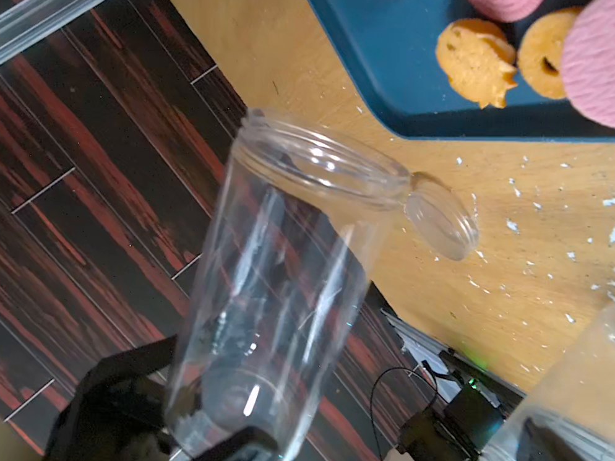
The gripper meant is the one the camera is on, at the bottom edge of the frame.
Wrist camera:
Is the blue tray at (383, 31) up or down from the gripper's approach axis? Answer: Move the gripper up.
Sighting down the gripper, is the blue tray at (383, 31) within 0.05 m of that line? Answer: no
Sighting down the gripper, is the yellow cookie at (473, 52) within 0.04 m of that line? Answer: no
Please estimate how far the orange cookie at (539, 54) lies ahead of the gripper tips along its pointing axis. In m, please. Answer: Around 0.110 m to go.
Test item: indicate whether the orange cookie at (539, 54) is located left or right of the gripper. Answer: Confirmed: right.
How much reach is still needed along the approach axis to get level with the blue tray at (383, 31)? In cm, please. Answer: Still 20.3 cm.
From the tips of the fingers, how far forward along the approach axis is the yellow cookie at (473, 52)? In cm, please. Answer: I'd say 12.5 cm.
